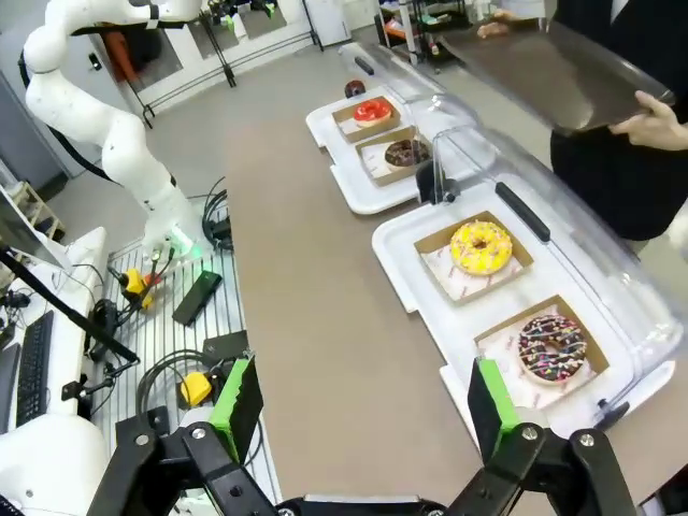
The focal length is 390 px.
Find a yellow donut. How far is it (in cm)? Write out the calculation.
Position in the image: (481, 246)
Endpoints: (450, 248), (511, 248)
Apparent size = 511 - 450 = 61 px
Physical size ~ 9.4 cm
Depth = focal length * physical size / apparent size = 390 * 9.4 / 61 = 60.1 cm
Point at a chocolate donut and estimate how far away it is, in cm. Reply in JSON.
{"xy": [404, 153], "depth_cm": 75.0}
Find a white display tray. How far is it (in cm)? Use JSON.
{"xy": [455, 325], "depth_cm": 52.8}
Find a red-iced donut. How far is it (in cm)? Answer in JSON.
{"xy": [371, 112], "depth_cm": 88.7}
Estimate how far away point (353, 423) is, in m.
0.494
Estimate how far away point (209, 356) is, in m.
0.778
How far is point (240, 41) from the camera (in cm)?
364.1
